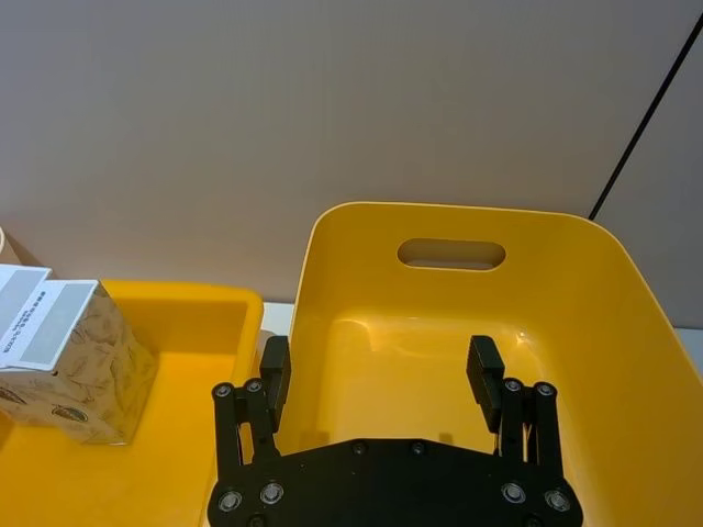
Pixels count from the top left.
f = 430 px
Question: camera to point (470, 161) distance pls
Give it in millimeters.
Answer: About 274 mm.

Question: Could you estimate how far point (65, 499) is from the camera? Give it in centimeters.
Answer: About 26.6 cm.

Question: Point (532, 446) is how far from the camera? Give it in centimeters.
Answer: About 13.1 cm.

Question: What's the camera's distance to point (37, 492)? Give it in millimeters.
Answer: About 268 mm.

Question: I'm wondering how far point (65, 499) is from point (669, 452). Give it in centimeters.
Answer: About 35.2 cm.

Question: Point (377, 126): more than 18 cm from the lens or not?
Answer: Yes.

